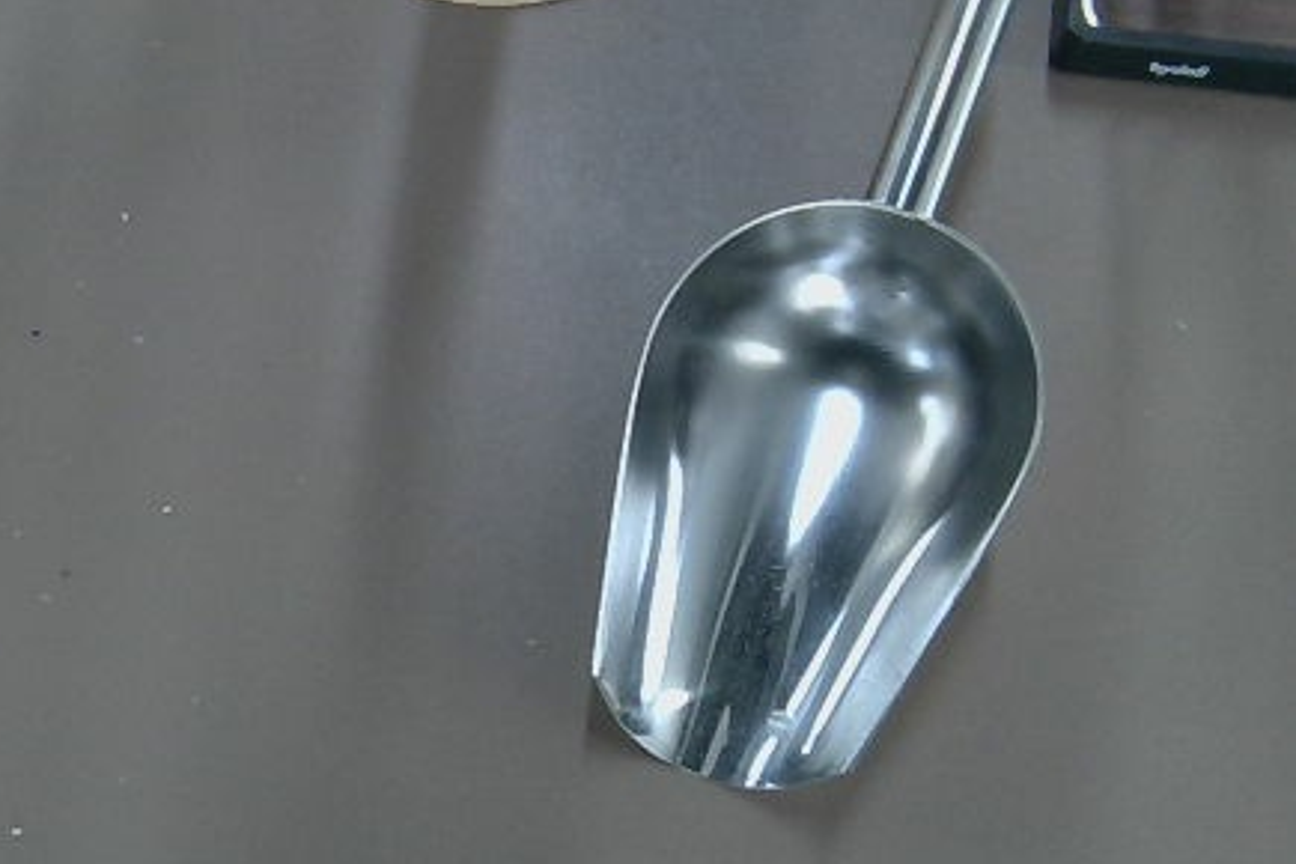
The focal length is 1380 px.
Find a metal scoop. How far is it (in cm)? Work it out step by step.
Location: (829, 430)
Edges: (715, 248), (1038, 420)
Apparent span = √((1038 − 715)² + (420 − 248)²) = 366 px
Physical span ≈ 9.0 cm
Depth = focal length × physical span / apparent span = 1380 × 9.0 / 366 = 33.9 cm
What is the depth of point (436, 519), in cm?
38.4
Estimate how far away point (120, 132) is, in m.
0.418
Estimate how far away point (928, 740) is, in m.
0.362
